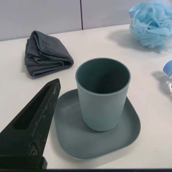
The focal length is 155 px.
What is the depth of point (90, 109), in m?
0.208
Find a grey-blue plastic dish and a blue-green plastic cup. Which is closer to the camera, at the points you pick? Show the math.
Grey-blue plastic dish: pixel (98, 150), depth ≈ 23.5 cm
Blue-green plastic cup: pixel (103, 107), depth ≈ 19.6 cm
Compare the depths: 19.6 < 23.5
Closer to the camera: blue-green plastic cup
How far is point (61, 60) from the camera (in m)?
0.346
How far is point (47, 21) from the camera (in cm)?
45.1
